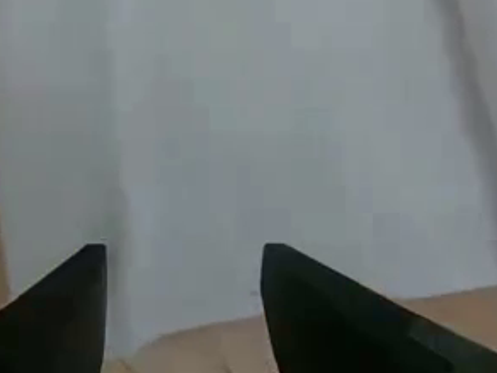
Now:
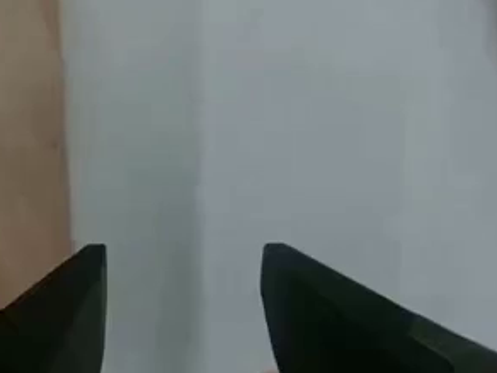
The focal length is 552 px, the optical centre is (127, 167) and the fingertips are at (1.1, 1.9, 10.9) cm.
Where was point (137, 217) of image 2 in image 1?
[62, 183]
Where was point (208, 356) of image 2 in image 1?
[139, 313]
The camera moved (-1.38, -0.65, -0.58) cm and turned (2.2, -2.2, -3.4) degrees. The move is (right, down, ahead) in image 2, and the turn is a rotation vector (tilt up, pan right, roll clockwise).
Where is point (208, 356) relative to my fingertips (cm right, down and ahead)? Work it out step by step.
Same point in image 1: (139, 313)
Lens distortion: small
Without the rotation = (139, 313) rotated by (-2.2, 2.2, 3.4) degrees = (151, 337)
Shift in x = 151 − 208 = -57 px
Pixels from centre = 151 − 127 = 24 px
Depth = (focal length × move right − pixels from centre × move ahead) / shift = (552 × (-1.38) − 24 × (-0.58)) / (-57) = (-761.76 − (-13.92)) / (-57) = -747.84 / (-57) = 13.1 cm
Right of the camera = (x − centre x) × depth / focal length = (208 − 127) × 13.1 / 552 = 1.9 cm
Down from the camera = (y − centre y) × depth / focal length = (356 − 167) × 13.1 / 552 = 4.5 cm
Offset = (right, down, depth) − fingertips = (1.9, 4.5, 13.1) − (1.1, 1.9, 10.9) = (0.8, 2.6, 2.2) cm
If I closed now, would that point be between the fingertips? no
